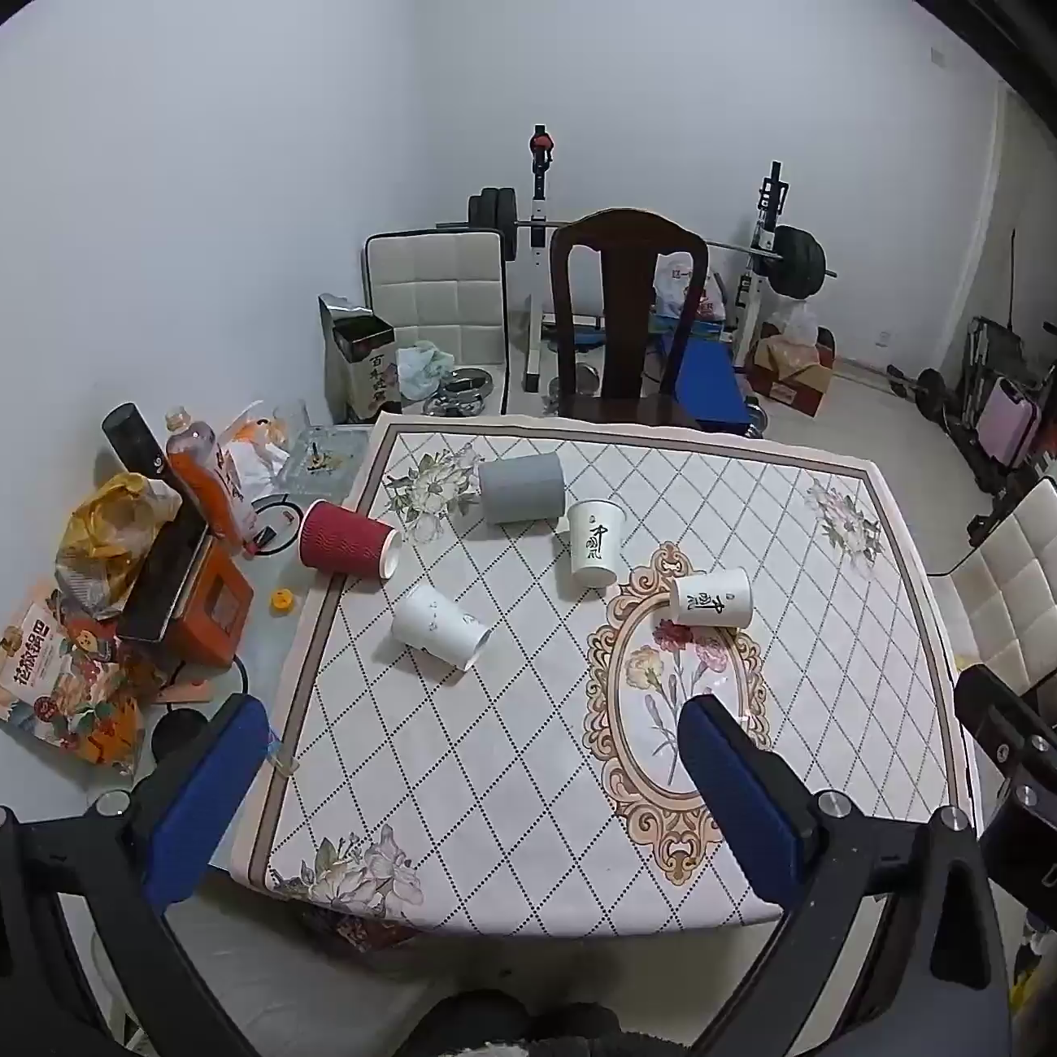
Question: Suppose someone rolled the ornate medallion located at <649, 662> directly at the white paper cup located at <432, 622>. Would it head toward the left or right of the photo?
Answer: left

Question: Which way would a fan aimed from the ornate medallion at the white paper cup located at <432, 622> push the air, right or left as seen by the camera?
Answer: left

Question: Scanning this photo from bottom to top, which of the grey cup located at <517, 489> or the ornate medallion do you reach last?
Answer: the grey cup

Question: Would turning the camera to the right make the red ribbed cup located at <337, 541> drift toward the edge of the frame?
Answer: yes

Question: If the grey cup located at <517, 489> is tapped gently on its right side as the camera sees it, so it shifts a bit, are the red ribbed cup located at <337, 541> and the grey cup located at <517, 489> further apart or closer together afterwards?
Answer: closer together

